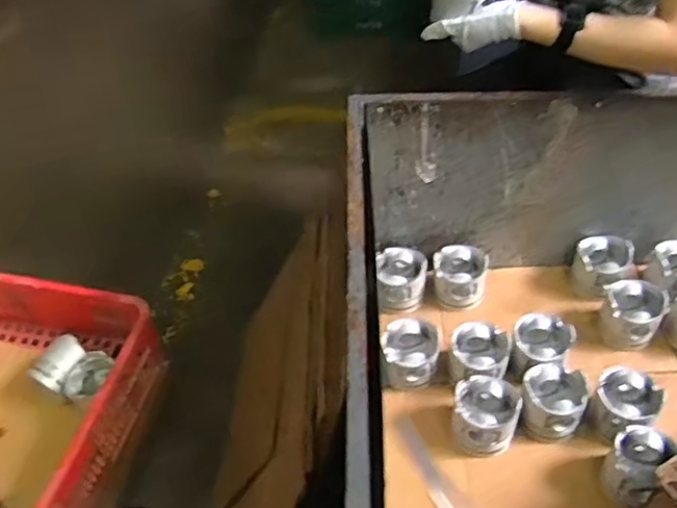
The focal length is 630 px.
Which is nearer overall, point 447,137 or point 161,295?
point 447,137

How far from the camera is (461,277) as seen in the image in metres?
1.05

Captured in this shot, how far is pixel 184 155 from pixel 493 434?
3.292 feet

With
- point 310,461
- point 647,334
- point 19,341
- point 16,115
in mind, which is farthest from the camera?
point 16,115

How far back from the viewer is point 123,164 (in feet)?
4.83

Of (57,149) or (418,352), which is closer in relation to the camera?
(418,352)

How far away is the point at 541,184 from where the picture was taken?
103.1cm

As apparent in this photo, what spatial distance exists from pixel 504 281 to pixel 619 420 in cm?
30.9

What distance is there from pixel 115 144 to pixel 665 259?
3.847 feet

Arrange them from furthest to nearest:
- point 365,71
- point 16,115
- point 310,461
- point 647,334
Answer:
point 365,71 → point 16,115 → point 647,334 → point 310,461

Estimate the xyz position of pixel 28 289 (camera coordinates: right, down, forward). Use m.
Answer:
(-0.569, 0.066, 1.182)

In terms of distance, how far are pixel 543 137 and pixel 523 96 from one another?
8.6 centimetres

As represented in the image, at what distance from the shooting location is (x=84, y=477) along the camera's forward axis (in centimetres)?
102.4

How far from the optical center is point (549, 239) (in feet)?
3.60

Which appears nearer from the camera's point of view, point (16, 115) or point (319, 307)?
point (319, 307)

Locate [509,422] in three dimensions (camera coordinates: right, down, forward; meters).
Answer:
(0.240, 0.236, 0.871)

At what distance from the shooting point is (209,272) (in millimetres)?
1555

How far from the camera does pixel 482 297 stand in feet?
3.59

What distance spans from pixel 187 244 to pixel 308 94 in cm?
111.6

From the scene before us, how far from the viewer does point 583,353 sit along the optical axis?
1.00 m

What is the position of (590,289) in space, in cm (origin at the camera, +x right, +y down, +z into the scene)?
(44.2, 6.3, 108.1)

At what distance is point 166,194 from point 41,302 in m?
0.42

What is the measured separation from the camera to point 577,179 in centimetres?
100.7
